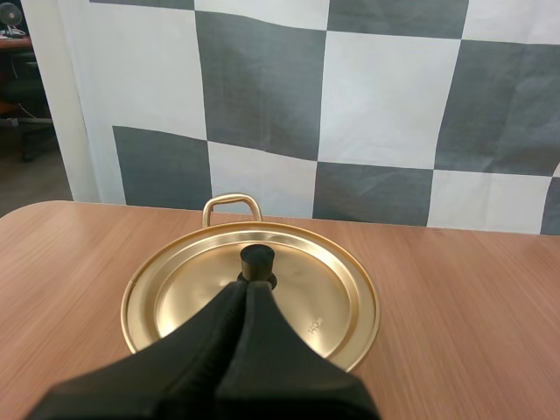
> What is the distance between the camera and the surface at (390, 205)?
That's 45.9 centimeters.
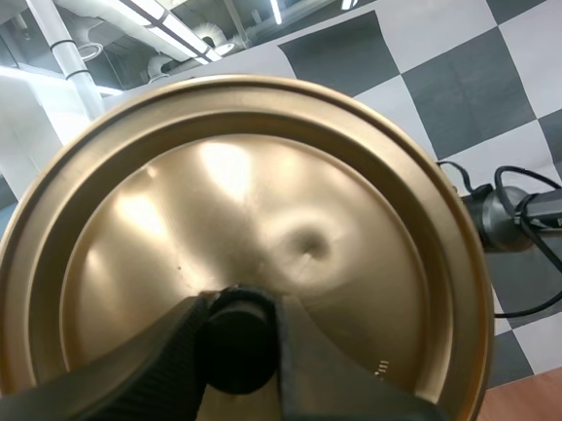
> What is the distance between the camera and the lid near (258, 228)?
That's 14.9 centimeters.
